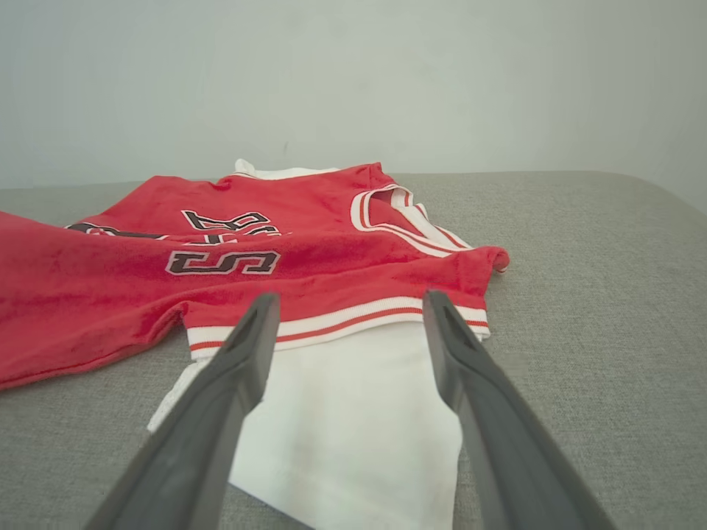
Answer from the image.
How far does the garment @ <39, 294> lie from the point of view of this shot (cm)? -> 22.9
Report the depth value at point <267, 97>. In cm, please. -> 56.5
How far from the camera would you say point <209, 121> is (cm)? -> 58.6
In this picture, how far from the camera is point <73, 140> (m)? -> 0.611
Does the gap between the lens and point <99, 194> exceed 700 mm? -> No
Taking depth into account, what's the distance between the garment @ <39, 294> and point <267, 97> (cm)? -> 43.9
